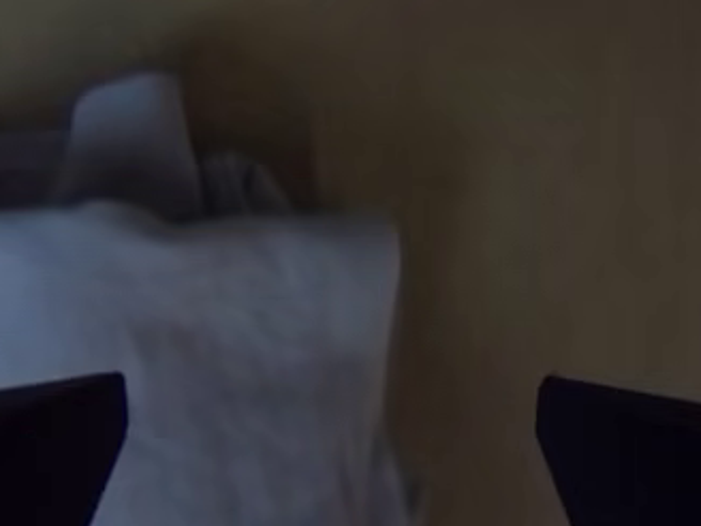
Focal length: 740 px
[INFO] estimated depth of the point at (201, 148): 23.1cm.
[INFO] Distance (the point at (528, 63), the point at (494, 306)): 9.0cm.
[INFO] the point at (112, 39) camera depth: 22.5cm.
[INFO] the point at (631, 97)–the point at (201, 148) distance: 16.3cm.
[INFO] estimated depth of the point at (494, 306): 25.1cm.
